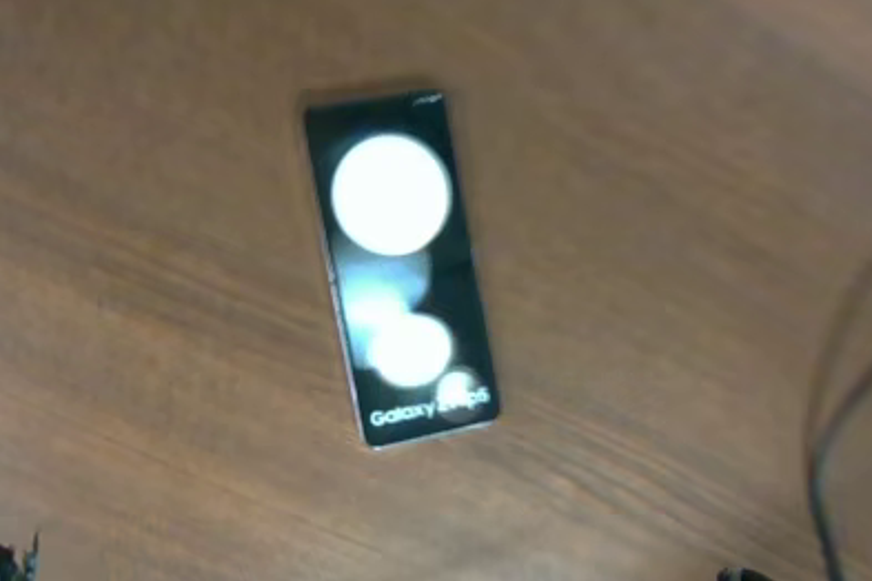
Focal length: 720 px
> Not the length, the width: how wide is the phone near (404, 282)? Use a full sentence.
The phone near (404, 282) has a width of 0.07m.
